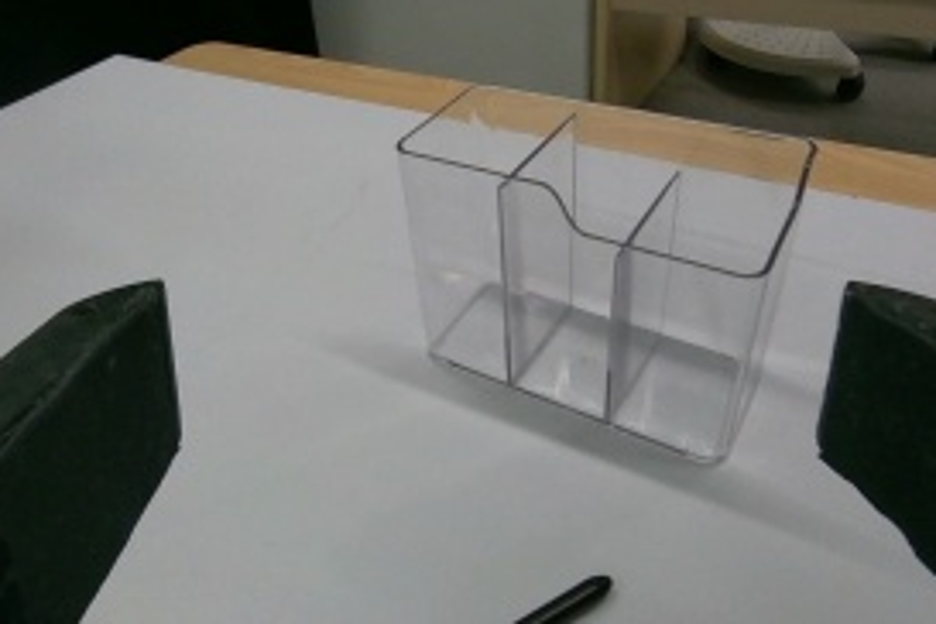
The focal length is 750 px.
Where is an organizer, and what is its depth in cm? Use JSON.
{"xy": [557, 248], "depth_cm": 24.5}
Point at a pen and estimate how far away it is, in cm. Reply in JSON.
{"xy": [581, 598], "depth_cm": 22.6}
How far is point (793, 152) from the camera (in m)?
0.24
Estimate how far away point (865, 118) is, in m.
1.65
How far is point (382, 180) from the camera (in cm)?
44.7
